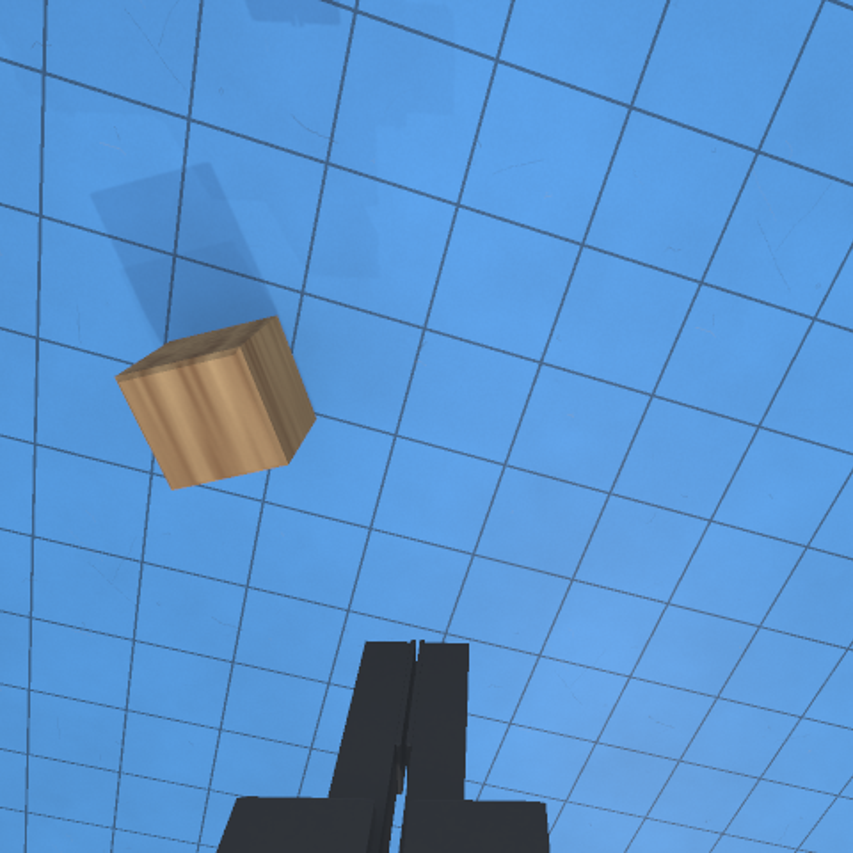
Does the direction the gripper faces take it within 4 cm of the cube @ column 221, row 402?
no
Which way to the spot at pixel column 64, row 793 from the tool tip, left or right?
left
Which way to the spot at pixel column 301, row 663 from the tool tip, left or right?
left
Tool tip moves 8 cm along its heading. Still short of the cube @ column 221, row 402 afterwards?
no
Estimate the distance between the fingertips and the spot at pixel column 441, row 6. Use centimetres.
around 15 cm
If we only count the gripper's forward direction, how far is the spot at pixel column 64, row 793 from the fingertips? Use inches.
around 4 in
